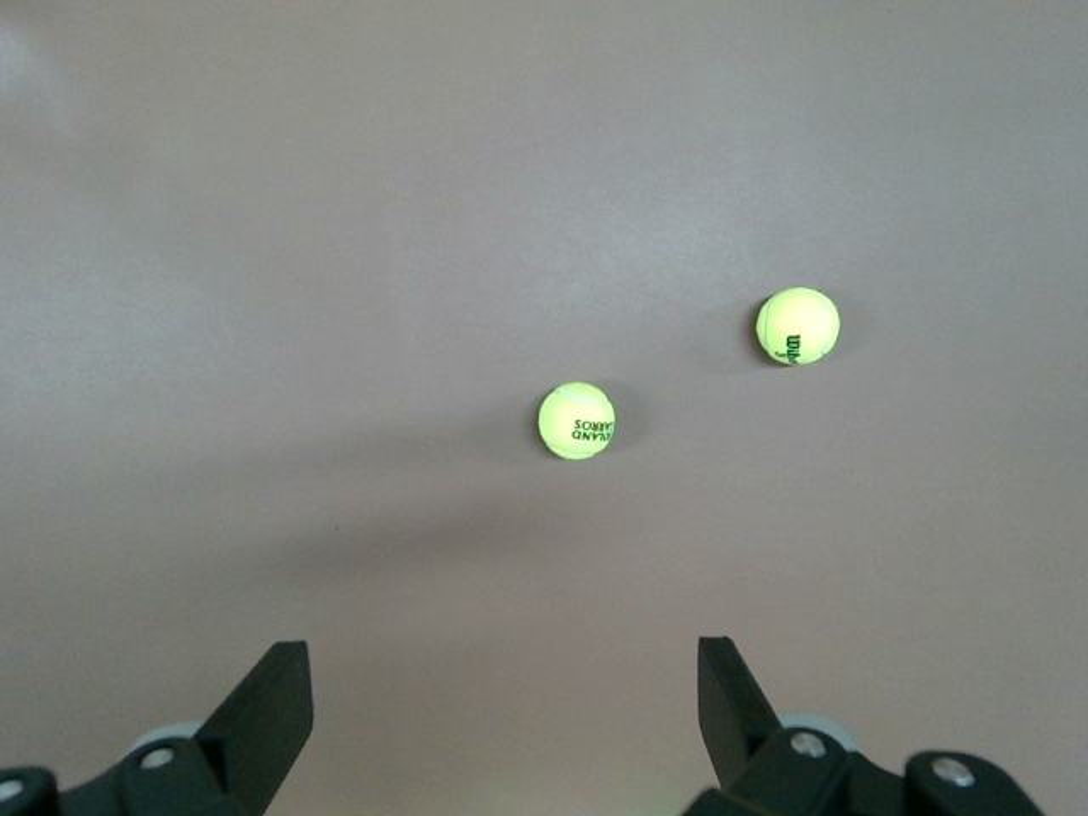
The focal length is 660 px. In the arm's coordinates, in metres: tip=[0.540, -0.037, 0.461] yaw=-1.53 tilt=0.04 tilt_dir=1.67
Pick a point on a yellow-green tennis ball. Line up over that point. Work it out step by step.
Yellow-green tennis ball: at (575, 424)
Spot straight below the gripper: (550, 422)
Error right in the picture ~ 0.022 m
Error up in the picture ~ 0.000 m
Picture right, in the arm's axes = (cos(yaw), sin(yaw)) = (cos(-1.53), sin(-1.53)) = (0.041, -0.999)
Picture up, in the arm's axes = (-sin(yaw), cos(yaw)) = (0.999, 0.041)
Move = error right * picture right + error up * picture up = 0.022 * (0.041, -0.999) + 0.000 * (0.999, 0.041) = (0.001, -0.022) m
Goal = tip + move = (0.540, -0.037) + (0.001, -0.022) = (0.541, -0.059) m
Length of the move = sqrt(0.001**2 + (-0.022)**2) = 0.022 m
Already lined up (within 0.02 m)? 0.022 >= 0.02, so no
